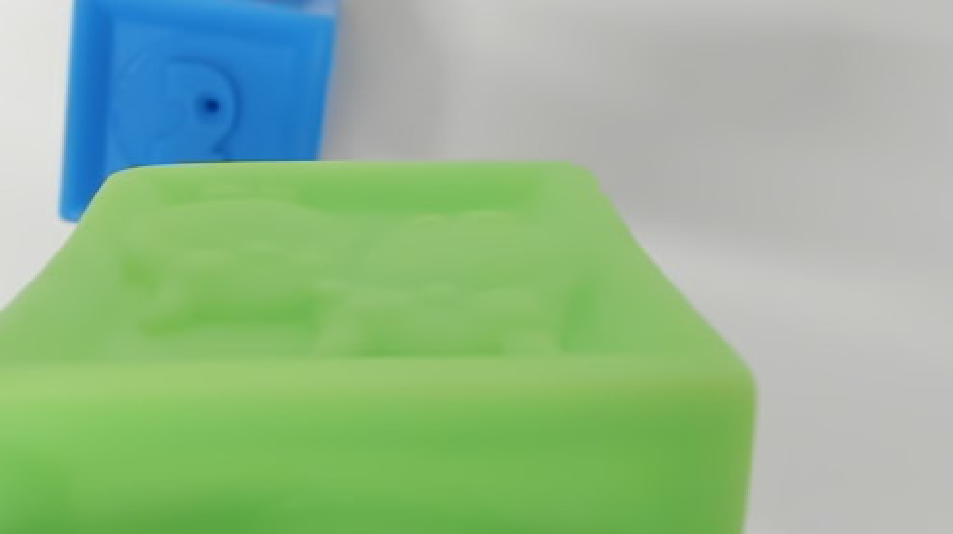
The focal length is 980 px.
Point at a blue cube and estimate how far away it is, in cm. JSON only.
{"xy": [196, 64], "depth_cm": 20.7}
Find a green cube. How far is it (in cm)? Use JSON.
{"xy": [305, 407], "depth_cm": 7.0}
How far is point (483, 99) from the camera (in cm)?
25.7
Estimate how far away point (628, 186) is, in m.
0.26
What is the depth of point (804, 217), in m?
0.27
